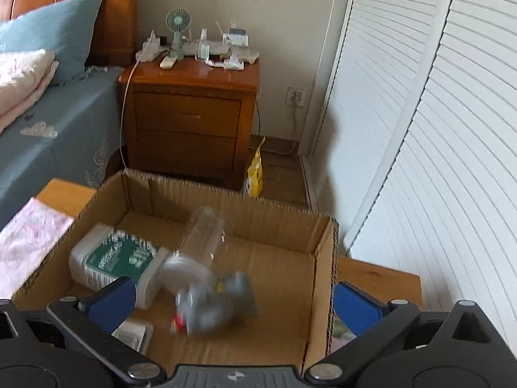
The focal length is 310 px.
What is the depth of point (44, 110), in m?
0.772
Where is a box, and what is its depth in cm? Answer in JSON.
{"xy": [284, 247], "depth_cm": 35.9}
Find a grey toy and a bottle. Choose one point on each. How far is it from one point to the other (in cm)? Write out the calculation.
Grey toy: at (205, 310), depth ≈ 24.0 cm
Bottle: at (203, 44), depth ≈ 106.2 cm
Gap across the image ≈ 72.0 cm
Depth gap = 106.2 − 24.0 = 82.2 cm
Total distance = √(gap across the image² + depth gap²) = √(72.0² + 82.2²) = 109.3 cm
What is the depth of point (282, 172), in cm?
145.0
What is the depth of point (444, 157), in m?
0.432
